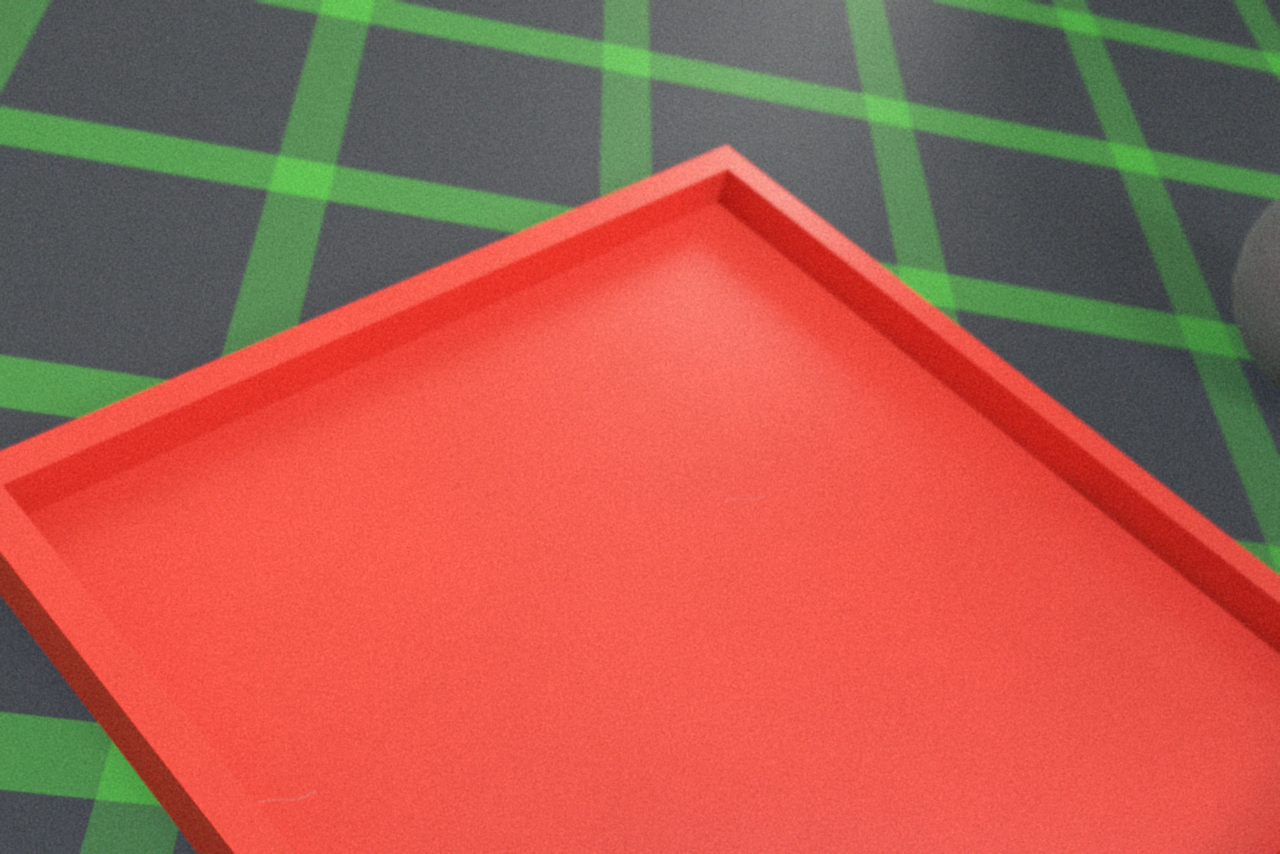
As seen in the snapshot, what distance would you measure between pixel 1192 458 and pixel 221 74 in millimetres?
173

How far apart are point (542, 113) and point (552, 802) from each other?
13.7cm

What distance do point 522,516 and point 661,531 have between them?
0.019 m

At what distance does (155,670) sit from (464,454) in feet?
0.165

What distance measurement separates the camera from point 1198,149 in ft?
0.984

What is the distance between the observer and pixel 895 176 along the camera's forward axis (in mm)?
267

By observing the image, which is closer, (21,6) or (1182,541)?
(1182,541)

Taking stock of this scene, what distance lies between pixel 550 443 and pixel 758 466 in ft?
0.099

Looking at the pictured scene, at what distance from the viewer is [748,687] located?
0.580 ft

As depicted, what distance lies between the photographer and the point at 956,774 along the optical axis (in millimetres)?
175

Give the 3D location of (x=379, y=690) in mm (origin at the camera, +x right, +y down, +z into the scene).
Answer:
(-30, 30, 165)

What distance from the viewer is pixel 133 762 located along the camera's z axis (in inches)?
6.05

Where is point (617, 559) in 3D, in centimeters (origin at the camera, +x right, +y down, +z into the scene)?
(-0.3, 1.7, 18.6)

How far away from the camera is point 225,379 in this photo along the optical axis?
18.2 cm

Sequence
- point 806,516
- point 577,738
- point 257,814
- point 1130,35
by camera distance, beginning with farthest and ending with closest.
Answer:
point 1130,35 → point 806,516 → point 577,738 → point 257,814

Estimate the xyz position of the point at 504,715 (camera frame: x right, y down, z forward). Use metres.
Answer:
(-0.016, 0.034, 0.166)

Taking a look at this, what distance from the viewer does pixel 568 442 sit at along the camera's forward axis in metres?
0.198

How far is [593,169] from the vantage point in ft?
0.812

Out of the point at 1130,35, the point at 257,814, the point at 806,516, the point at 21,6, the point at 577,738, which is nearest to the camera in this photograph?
the point at 257,814

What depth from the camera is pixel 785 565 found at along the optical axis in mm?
192

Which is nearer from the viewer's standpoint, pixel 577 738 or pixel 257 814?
pixel 257 814

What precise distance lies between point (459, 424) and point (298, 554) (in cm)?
3.1
